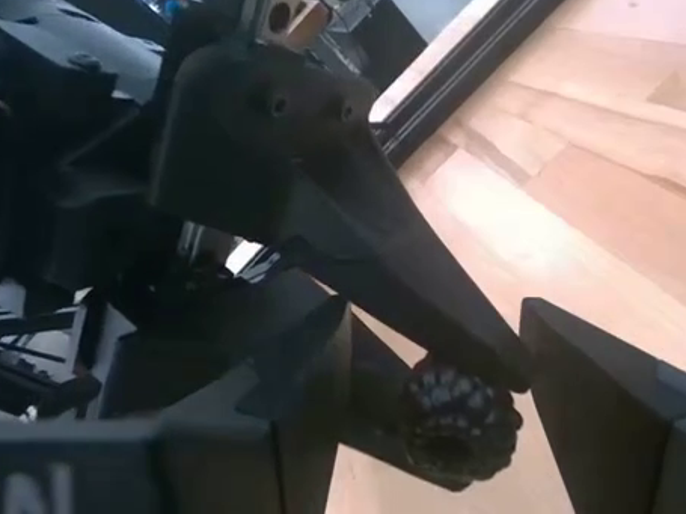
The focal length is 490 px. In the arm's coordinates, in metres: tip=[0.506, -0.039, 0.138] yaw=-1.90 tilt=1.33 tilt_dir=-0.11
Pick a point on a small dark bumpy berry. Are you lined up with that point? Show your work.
Small dark bumpy berry: at (456, 413)
Where the gripper would land if lowered straight down: (445, 320)
Offset right in the picture ≈ 0.002 m
Offset up in the picture ≈ -0.024 m
Picture right, in the arm's axes = (cos(yaw), sin(yaw)) = (cos(-1.90), sin(-1.90)) = (-0.323, -0.946)
Picture up, in the arm's axes = (-sin(yaw), cos(yaw)) = (0.946, -0.323)
Move = offset right × picture right + offset up × picture up = 0.002 × (-0.323, -0.946) + (-0.024) × (0.946, -0.323) = (-0.023, 0.006) m
Target = tip + move = (0.506, -0.039) + (-0.023, 0.006) = (0.483, -0.033) m
Length of the move = √((-0.023)² + 0.006²) = 0.024 m
Lined up (within 0.02 m)? 0.024 ≥ 0.02, so no
